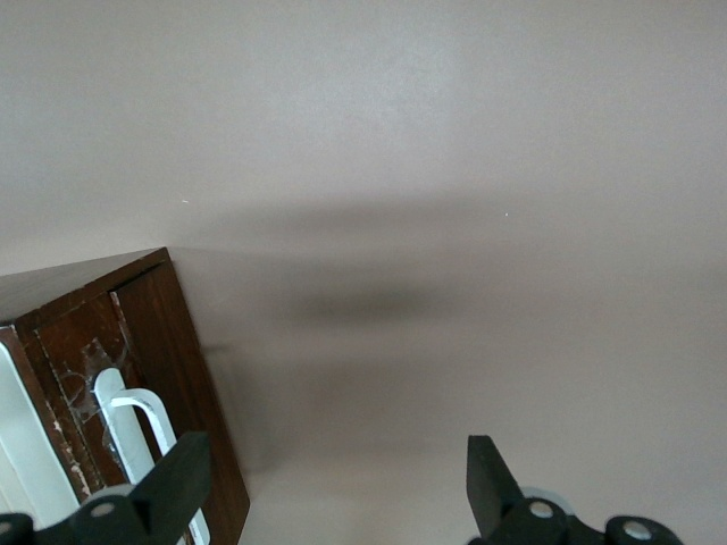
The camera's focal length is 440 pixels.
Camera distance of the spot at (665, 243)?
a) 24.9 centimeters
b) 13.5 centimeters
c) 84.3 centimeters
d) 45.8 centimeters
d

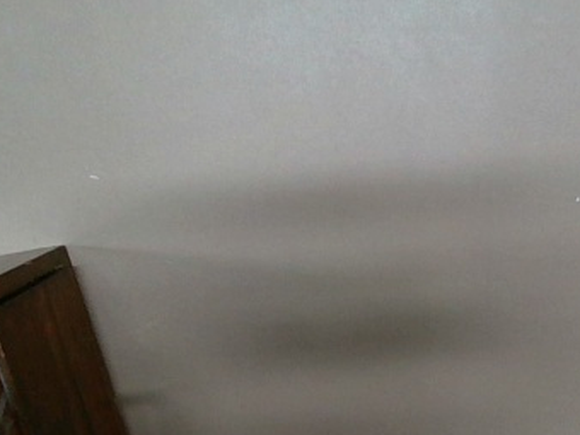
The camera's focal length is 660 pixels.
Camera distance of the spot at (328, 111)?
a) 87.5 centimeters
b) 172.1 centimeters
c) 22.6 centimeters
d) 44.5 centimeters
d

